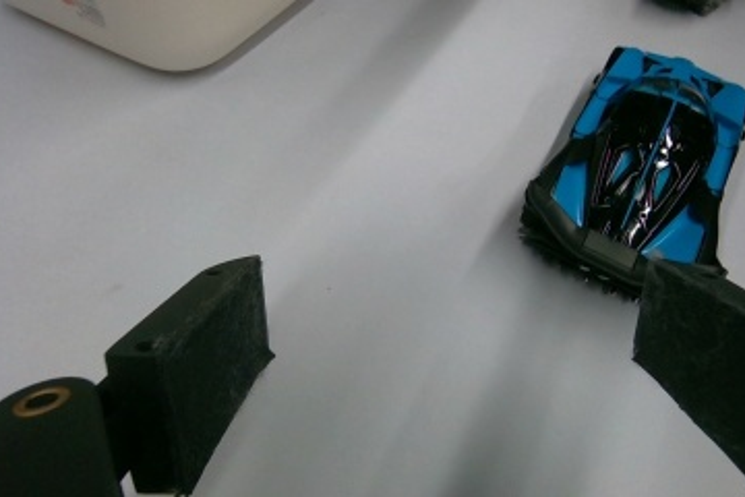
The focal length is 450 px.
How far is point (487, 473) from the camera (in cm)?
14.0
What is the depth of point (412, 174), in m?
0.202
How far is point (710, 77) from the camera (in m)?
0.214
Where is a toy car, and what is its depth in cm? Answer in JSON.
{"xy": [623, 197], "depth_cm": 16.1}
